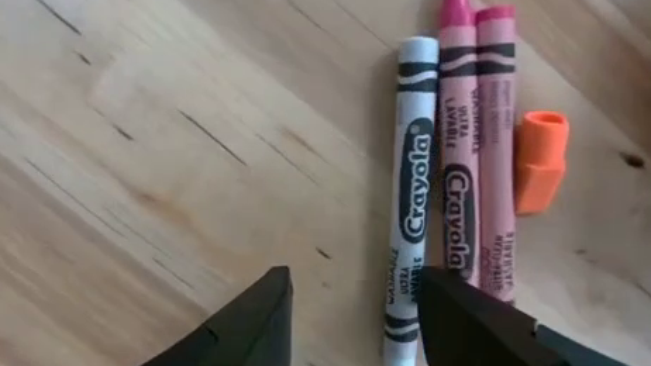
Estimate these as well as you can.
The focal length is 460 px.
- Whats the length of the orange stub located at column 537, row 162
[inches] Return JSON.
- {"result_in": 0.9}
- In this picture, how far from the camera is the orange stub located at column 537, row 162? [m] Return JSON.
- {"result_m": 0.106}
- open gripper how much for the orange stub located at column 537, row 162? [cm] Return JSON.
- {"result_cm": 1.1}
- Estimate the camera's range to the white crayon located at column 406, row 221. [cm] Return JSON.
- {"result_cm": 10.8}
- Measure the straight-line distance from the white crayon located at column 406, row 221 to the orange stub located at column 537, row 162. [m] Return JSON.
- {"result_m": 0.033}
